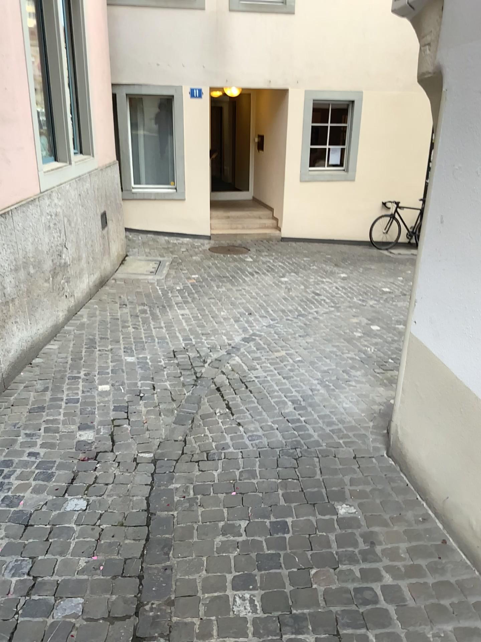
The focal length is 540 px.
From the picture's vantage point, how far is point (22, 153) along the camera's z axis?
3.88 m

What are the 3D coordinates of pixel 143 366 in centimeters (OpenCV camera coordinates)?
(-76, 41, 423)

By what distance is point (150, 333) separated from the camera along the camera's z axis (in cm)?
493

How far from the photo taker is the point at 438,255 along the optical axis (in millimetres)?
2430

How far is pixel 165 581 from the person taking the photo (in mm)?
2072

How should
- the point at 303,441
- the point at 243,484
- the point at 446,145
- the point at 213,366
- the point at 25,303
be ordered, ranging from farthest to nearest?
the point at 213,366 → the point at 25,303 → the point at 303,441 → the point at 243,484 → the point at 446,145

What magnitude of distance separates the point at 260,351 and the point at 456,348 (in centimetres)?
247

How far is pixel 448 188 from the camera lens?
235cm

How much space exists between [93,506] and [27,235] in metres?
2.31

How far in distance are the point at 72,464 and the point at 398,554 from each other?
65.9 inches

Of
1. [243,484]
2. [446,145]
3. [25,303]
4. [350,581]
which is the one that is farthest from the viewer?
[25,303]

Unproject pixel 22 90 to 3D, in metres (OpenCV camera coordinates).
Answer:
(-1.55, -1.60, 3.84)

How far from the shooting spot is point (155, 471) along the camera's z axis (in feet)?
9.23

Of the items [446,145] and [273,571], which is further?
[446,145]

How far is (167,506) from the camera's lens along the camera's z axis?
252cm

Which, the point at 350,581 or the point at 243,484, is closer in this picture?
the point at 350,581

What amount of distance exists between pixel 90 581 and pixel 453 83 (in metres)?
2.51

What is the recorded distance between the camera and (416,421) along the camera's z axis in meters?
2.65

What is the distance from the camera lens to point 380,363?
4.47 meters

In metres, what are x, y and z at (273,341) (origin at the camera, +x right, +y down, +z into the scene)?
(0.31, 0.25, 4.87)

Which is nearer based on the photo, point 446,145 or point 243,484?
point 446,145

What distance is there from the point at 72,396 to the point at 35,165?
72.2 inches

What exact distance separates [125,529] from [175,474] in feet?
1.58
